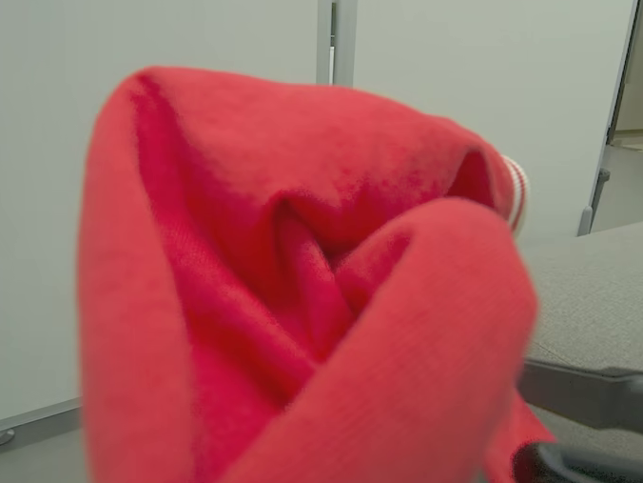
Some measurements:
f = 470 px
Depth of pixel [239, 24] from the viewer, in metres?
0.736 m.
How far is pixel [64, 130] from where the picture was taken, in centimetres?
65.6 cm.
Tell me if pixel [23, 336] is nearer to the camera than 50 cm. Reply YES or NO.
NO.
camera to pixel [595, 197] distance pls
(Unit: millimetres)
1498 mm.
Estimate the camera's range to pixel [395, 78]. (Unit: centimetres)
93.1 cm.
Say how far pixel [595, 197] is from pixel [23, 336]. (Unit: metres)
1.596 m.
